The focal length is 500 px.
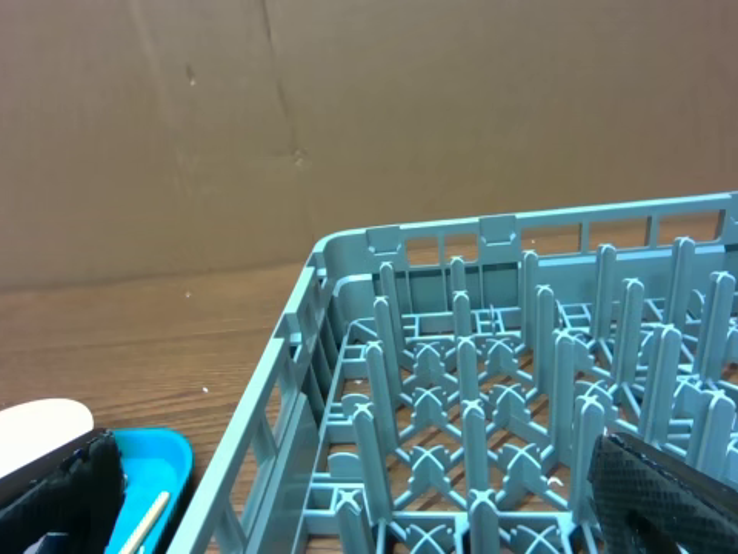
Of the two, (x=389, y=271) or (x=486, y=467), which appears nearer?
(x=486, y=467)

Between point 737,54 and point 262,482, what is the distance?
58.8 centimetres

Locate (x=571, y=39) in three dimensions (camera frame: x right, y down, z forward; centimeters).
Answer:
(20.5, -24.1, 50.6)

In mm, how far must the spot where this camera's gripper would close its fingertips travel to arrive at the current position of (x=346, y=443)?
267

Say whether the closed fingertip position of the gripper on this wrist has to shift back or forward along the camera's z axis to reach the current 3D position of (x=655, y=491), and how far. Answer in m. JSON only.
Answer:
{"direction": "back", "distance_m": 0.018}

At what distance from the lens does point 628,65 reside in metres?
0.512

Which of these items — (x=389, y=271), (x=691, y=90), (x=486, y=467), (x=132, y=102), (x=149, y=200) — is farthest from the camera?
(x=149, y=200)

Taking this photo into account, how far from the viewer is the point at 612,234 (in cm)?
57.7

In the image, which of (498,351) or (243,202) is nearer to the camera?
(498,351)

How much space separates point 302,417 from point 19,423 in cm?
21.4

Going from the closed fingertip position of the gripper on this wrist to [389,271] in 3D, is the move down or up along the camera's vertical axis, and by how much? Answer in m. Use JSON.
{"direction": "up", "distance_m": 0.039}

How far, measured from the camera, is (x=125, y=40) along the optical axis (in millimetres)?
538

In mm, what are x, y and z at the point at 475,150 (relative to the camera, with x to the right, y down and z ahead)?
(120, -143, 563)

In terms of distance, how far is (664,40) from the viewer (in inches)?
19.67

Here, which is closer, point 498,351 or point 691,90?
point 498,351

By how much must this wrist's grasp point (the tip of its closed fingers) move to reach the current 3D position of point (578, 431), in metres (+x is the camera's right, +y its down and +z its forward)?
(0.098, 0.036, 0.134)

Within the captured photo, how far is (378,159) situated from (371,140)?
2.3 centimetres

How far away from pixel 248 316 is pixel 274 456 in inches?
11.61

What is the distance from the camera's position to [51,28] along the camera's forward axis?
53.8 cm

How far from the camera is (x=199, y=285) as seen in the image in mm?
632

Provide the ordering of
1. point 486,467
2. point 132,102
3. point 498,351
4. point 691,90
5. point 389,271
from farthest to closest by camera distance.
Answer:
point 132,102
point 691,90
point 389,271
point 498,351
point 486,467

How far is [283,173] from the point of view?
1.949ft

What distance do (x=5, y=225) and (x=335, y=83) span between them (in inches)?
19.43

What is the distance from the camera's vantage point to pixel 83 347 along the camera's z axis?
0.529m

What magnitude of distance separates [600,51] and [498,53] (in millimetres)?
101

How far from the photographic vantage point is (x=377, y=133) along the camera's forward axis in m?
0.563

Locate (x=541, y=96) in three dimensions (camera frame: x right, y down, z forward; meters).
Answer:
(0.184, -0.192, 0.532)
